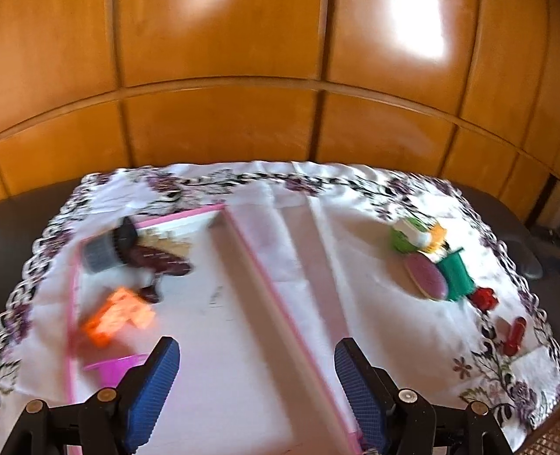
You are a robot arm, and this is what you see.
From the viewpoint, the spot at (x=293, y=149) is farther than the embroidered cloth located at (x=346, y=235) by approximately 7.8 inches.
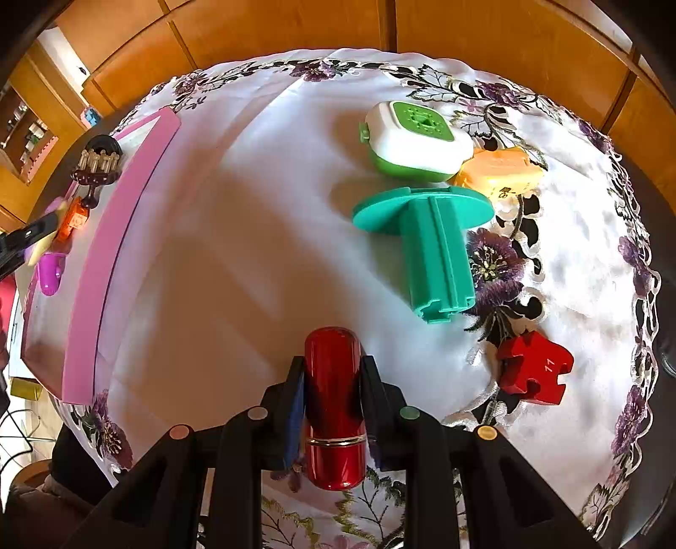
From the viewpoint, the cloth located at (x=231, y=253) is farther than the green-and-white box located at (x=416, y=139) by approximately 1.5 inches.
